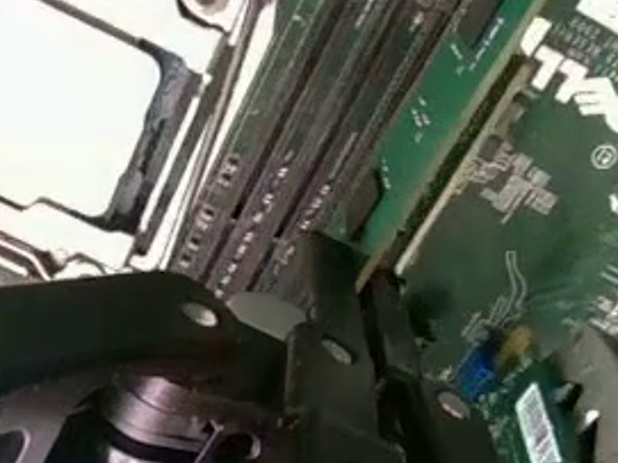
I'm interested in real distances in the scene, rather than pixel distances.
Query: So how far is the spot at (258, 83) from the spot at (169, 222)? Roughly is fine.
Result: 4 cm
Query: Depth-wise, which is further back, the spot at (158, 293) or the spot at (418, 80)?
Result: the spot at (418, 80)
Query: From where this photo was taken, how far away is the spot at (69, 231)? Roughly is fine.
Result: 20 cm
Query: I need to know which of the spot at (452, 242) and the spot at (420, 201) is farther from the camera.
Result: the spot at (452, 242)
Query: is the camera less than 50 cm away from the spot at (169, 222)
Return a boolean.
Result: true
